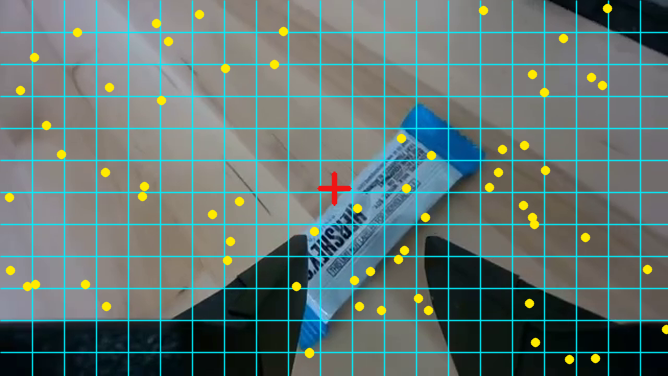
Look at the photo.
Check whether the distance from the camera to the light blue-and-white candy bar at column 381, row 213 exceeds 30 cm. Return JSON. {"answer": false}
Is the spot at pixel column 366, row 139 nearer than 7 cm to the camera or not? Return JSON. {"answer": false}
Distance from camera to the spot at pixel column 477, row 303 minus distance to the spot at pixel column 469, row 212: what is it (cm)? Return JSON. {"answer_cm": -5.0}
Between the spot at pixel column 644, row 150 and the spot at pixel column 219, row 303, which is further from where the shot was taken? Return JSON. {"answer": "spot at pixel column 644, row 150"}
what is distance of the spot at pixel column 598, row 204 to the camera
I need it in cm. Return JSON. {"answer_cm": 11.7}
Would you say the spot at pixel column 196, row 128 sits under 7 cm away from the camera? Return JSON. {"answer": false}
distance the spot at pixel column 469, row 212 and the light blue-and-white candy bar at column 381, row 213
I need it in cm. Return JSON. {"answer_cm": 3.3}
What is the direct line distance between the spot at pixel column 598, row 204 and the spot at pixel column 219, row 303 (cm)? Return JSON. {"answer_cm": 12.6}
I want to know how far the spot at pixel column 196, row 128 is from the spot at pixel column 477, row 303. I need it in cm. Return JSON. {"answer_cm": 14.3}
